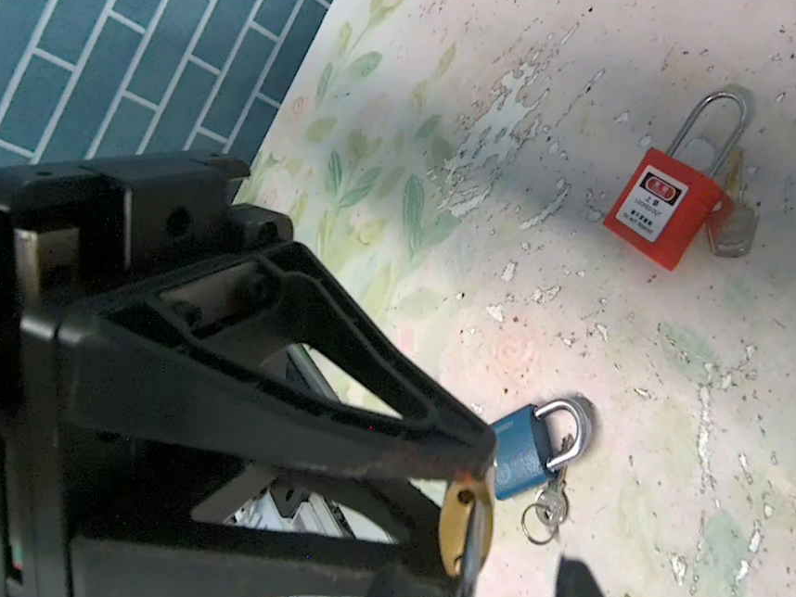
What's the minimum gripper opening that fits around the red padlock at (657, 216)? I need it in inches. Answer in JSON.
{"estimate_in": 1.3}
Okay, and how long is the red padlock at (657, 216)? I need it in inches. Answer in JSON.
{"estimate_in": 3.6}
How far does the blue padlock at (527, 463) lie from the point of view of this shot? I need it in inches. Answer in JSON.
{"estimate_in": 12.6}
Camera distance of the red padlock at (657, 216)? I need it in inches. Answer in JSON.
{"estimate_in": 12.1}
